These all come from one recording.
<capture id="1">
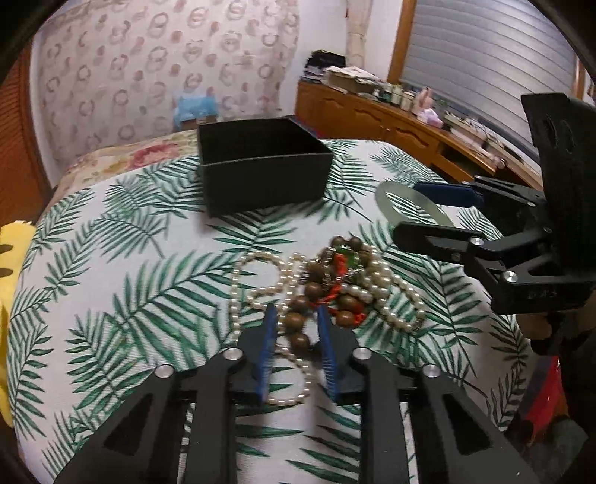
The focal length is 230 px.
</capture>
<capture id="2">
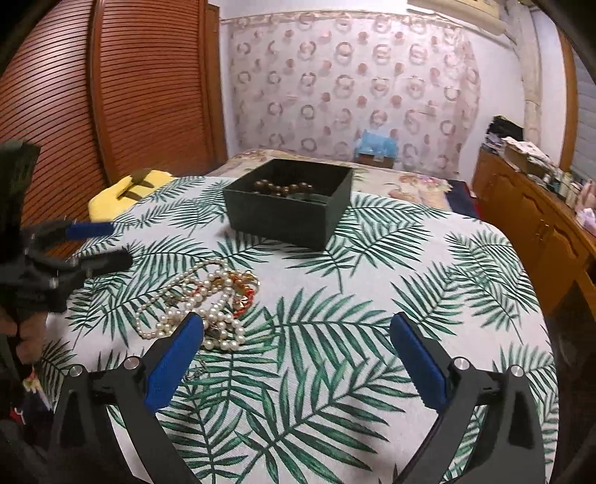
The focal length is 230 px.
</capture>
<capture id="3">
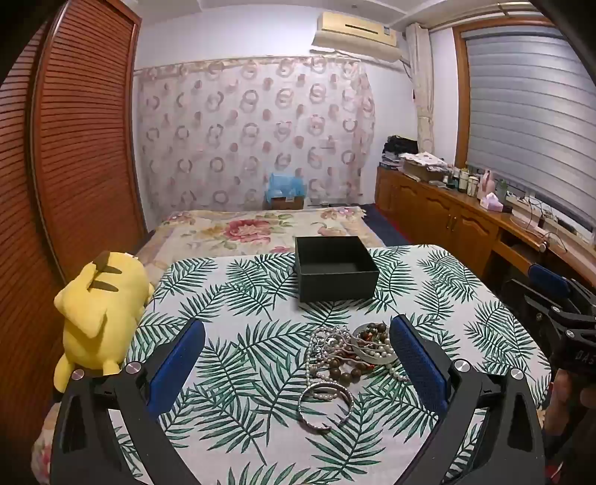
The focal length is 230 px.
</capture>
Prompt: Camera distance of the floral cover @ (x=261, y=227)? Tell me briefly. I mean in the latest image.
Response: 130.0 cm, roughly.

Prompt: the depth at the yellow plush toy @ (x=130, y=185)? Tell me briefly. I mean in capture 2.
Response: Close to 59.2 cm.

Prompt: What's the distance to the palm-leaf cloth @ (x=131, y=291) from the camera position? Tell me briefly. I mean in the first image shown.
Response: 14.2 cm.

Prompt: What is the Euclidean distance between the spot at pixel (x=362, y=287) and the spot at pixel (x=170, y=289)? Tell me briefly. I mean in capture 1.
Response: About 14.1 cm apart.

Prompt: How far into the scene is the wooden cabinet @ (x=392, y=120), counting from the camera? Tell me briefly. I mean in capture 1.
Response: The wooden cabinet @ (x=392, y=120) sits about 119.9 cm away.

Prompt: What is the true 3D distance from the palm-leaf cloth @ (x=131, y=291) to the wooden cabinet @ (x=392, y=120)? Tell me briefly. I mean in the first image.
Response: They're about 156.2 cm apart.

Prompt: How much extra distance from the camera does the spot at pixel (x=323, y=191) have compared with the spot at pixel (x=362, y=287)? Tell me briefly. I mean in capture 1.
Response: That's about 8.5 cm.

